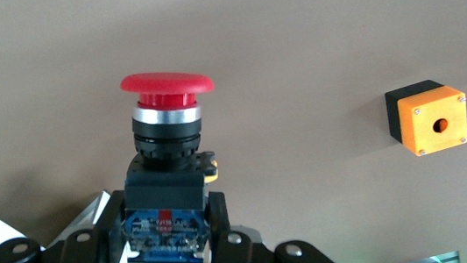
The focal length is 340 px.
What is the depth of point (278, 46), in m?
0.477
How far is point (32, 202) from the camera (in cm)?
54.0
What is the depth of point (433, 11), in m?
0.471
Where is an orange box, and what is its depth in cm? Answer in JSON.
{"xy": [428, 124], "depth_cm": 45.8}
